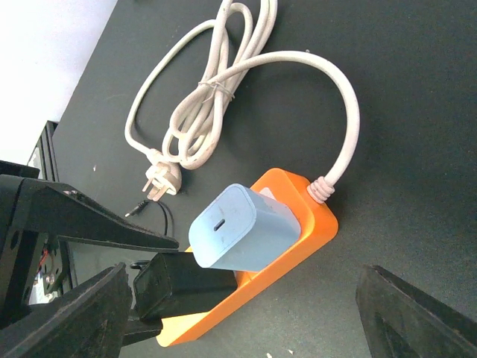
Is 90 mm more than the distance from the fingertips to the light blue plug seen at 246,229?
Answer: yes
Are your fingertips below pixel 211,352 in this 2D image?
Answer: no
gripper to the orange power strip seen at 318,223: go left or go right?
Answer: right
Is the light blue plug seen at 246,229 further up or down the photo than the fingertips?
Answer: up
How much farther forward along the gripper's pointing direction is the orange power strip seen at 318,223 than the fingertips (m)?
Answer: 0.062 m
